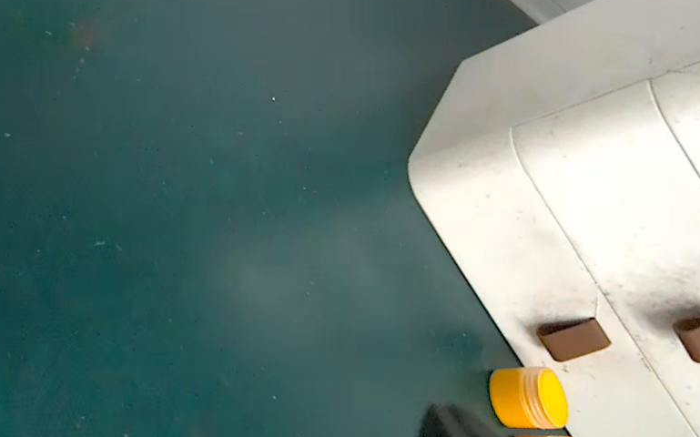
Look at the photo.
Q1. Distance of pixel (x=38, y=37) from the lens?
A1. 25.1cm

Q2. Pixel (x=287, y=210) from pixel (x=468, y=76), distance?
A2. 22.7cm

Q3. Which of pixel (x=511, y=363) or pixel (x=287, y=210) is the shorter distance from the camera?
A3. Pixel (x=287, y=210)

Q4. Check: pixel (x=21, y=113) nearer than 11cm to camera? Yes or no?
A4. No

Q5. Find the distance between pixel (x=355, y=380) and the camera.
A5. 36.7cm

